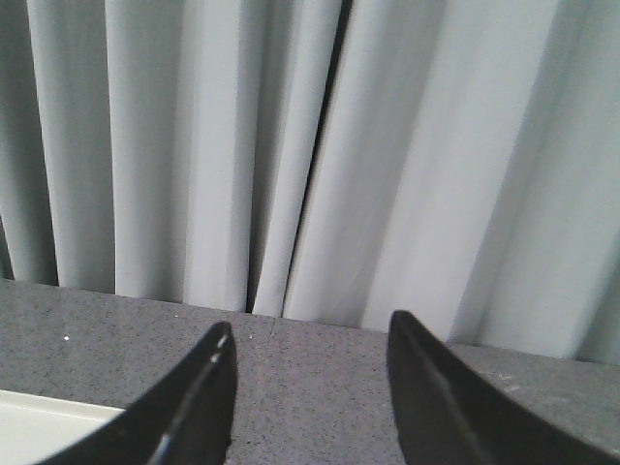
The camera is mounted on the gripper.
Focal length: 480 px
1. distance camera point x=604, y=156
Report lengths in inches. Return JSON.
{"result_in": 22.8}
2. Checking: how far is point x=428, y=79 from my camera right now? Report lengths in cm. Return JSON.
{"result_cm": 56.8}
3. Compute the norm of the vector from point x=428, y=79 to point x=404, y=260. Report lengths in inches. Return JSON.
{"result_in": 9.5}
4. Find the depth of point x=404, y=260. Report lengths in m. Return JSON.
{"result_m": 0.662}
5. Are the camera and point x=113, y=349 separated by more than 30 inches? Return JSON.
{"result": false}
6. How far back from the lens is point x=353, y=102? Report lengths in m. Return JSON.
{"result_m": 0.550}
